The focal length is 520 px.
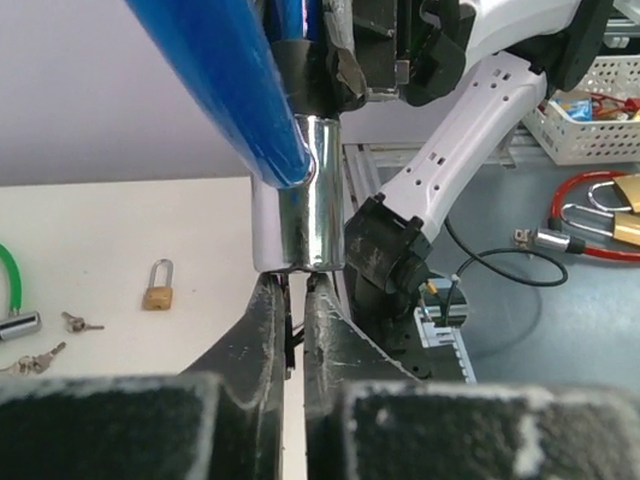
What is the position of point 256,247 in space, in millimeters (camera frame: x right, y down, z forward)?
(-16, 2, 130)

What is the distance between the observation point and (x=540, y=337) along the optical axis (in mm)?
596

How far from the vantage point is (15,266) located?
62.0 cm

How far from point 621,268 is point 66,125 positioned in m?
0.785

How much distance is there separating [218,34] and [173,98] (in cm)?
71.8

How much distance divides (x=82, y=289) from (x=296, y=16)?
0.566 m

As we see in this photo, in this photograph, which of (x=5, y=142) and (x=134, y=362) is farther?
(x=5, y=142)

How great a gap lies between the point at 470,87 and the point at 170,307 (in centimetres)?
40.6

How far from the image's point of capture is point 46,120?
72.3 centimetres

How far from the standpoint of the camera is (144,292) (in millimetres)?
612

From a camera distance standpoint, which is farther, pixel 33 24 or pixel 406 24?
pixel 33 24

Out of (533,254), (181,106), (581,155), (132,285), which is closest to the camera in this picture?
(132,285)

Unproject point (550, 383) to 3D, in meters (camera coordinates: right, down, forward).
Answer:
(0.242, 0.151, 0.556)

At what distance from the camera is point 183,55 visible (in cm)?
6.0

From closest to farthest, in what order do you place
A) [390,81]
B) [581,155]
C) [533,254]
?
[390,81]
[533,254]
[581,155]

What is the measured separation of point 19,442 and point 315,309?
0.082m

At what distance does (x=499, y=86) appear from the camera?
492 millimetres

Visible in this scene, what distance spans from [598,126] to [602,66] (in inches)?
9.11

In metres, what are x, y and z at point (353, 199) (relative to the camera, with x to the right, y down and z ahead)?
(0.047, -0.059, 0.746)

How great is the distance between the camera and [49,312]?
0.586m

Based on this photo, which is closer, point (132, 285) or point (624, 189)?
point (132, 285)

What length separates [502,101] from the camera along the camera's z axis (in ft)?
1.605

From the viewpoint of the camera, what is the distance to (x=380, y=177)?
77.6 cm
